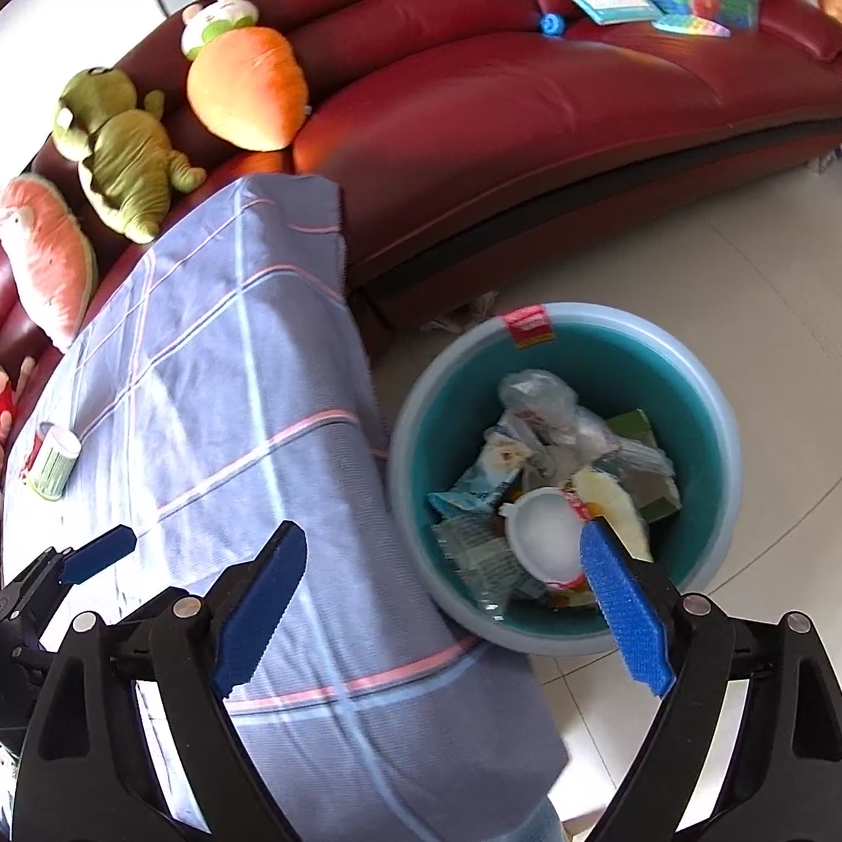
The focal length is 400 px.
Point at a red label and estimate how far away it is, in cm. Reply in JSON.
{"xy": [527, 324], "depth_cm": 27.8}
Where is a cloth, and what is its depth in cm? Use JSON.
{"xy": [216, 395], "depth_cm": 26.3}
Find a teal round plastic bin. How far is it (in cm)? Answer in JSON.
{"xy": [621, 363], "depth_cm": 28.5}
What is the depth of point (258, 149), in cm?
62.8
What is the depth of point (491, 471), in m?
0.304
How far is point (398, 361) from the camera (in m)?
0.797
